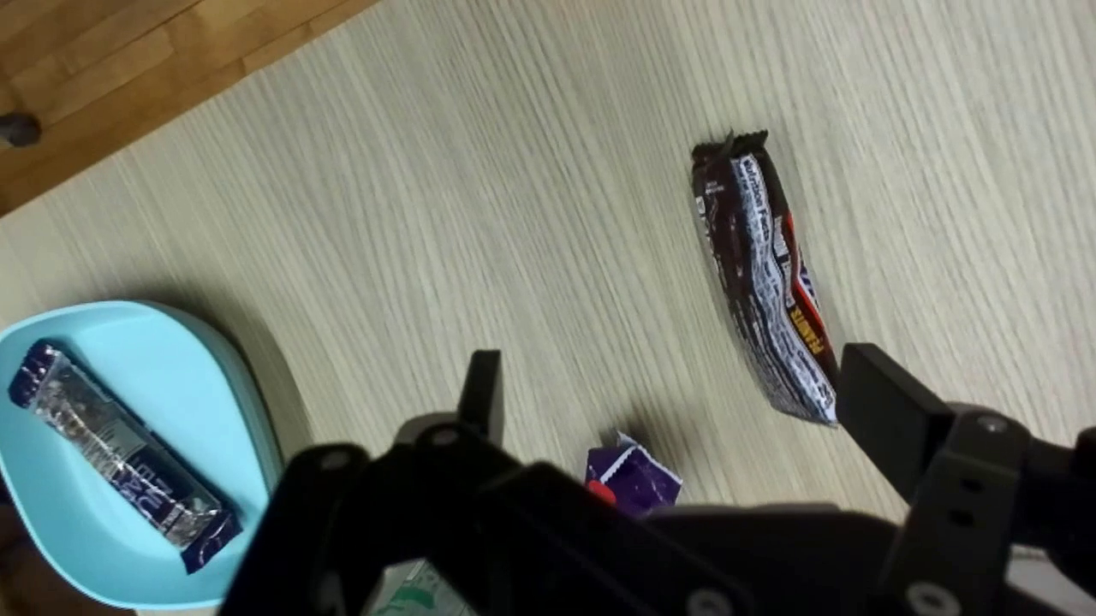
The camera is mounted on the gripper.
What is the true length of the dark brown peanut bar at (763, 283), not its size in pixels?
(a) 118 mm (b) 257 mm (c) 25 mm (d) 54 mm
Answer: a
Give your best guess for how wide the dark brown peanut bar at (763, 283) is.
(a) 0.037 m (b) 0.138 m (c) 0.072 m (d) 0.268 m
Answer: a
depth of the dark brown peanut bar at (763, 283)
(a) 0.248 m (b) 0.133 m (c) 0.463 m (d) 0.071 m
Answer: a
